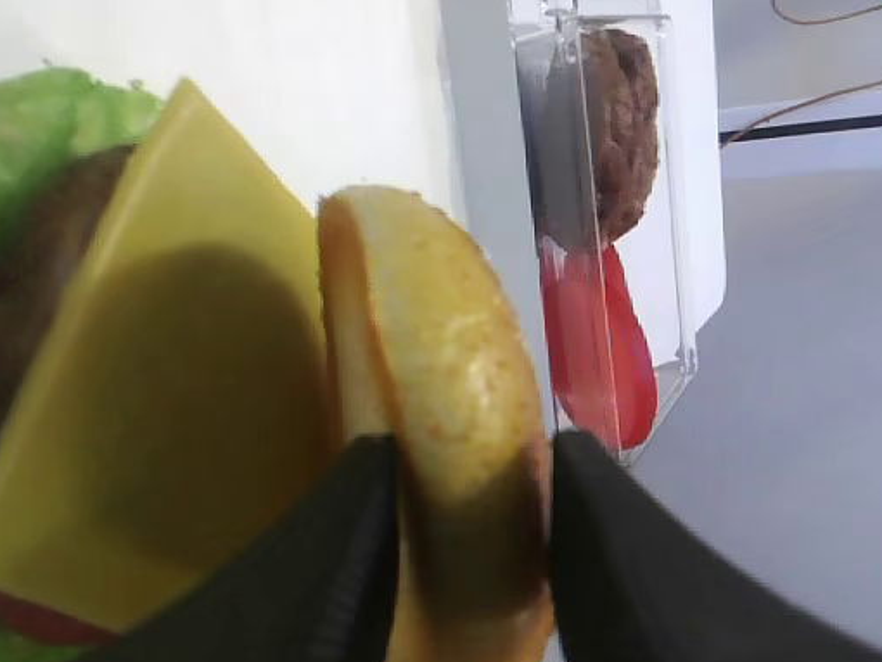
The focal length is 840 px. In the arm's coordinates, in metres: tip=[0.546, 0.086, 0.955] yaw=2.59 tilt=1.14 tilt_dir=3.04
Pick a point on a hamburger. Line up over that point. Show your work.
Hamburger: at (151, 348)
Going straight down, the gripper lands at: (221, 502)
Gap right in the picture ≈ -0.015 m
Gap up in the picture ≈ 0.026 m
Picture right, in the arm's axes = (cos(yaw), sin(yaw)) = (cos(2.59), sin(2.59)) = (-0.852, 0.524)
Picture up, in the arm's axes = (-sin(yaw), cos(yaw)) = (-0.524, -0.852)
Move = gap right · picture right + gap up · picture up = -0.015 · (-0.852, 0.524) + 0.026 · (-0.524, -0.852) = (-0.001, -0.030) m
Goal = tip + move = (0.546, 0.086) + (-0.001, -0.030) = (0.545, 0.056) m
Length of the move = √((-0.001)² + (-0.030)²) = 0.030 m
Already lined up (within 0.02 m)? 0.030 ≥ 0.02, so no
